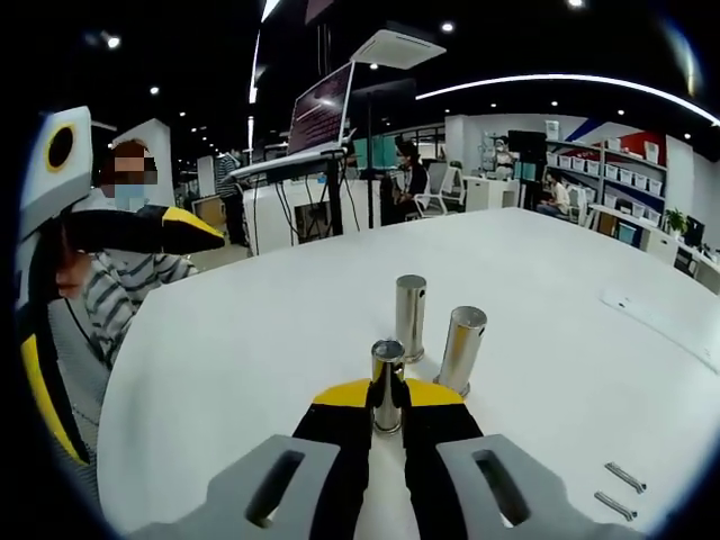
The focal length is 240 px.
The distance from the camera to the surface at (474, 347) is 11.5 centimeters.
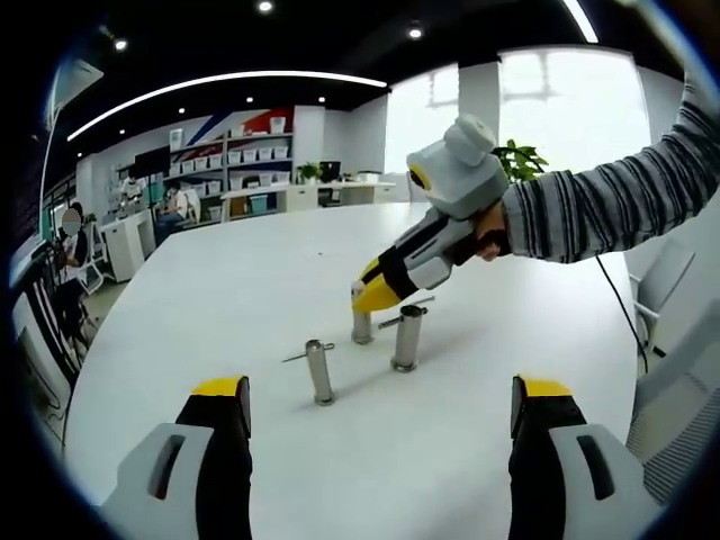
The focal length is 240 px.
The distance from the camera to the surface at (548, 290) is 37.2 centimeters.
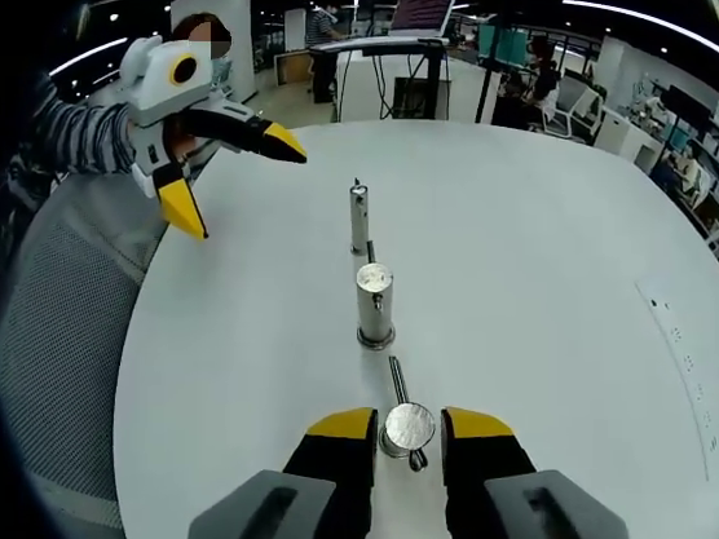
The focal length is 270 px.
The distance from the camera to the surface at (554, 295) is 20.1 centimeters.
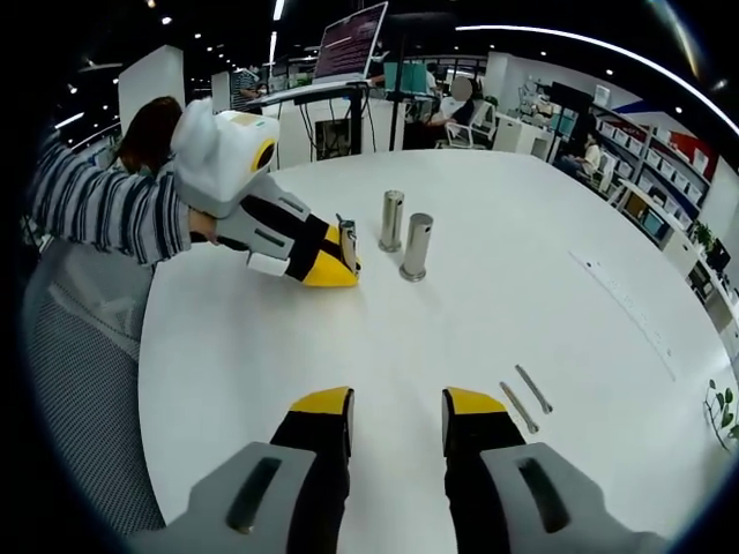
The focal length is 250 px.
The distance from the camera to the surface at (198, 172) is 11.0 centimeters.
